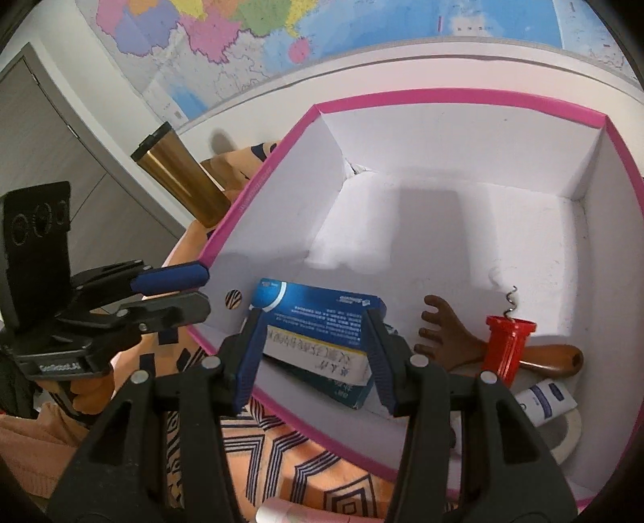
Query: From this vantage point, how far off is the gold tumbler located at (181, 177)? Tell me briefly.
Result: The gold tumbler located at (181, 177) lies at roughly 34.3 centimetres from the camera.
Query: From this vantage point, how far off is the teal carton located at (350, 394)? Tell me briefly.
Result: The teal carton located at (350, 394) lies at roughly 15.2 centimetres from the camera.
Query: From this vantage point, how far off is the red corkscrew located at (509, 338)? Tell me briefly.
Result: The red corkscrew located at (509, 338) lies at roughly 10.0 centimetres from the camera.
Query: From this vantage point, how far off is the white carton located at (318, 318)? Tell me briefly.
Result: The white carton located at (318, 318) lies at roughly 16.5 centimetres from the camera.
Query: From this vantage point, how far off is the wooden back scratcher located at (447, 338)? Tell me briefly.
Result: The wooden back scratcher located at (447, 338) lies at roughly 14.6 centimetres from the camera.
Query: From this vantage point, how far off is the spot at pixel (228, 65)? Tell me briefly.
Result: The spot at pixel (228, 65) lies at roughly 27.0 centimetres from the camera.
